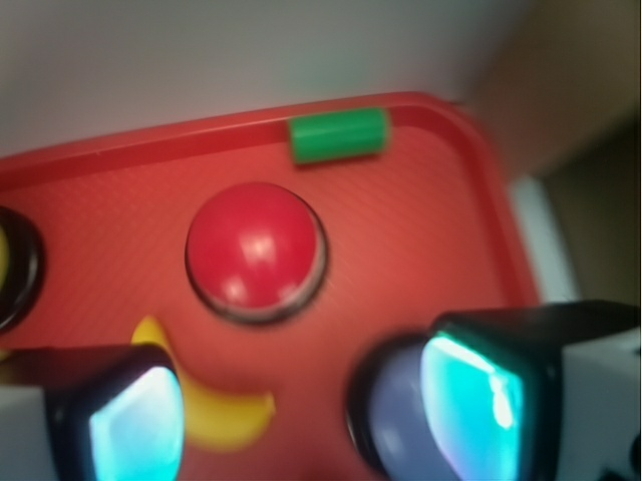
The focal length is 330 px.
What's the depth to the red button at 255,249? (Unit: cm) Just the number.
17.4

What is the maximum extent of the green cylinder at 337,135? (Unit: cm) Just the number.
6.1

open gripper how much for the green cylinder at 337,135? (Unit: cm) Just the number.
2.9

